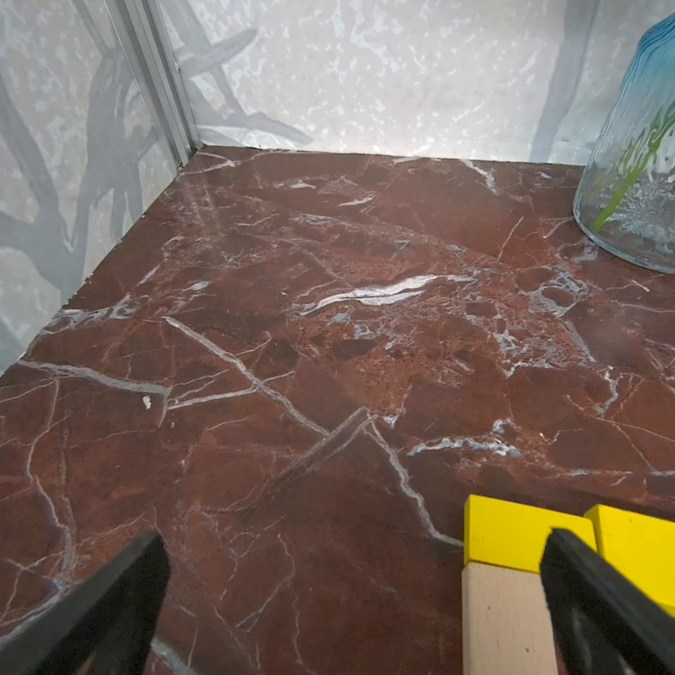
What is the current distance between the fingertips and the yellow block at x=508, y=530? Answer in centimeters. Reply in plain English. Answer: The yellow block at x=508, y=530 sits 9.2 cm from the gripper's fingertips.
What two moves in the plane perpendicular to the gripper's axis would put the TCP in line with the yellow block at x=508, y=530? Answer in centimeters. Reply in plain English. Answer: Aligning the claw with the yellow block at x=508, y=530 in the gripper's frame takes 6.4 cm to the right and 5.0 cm down.
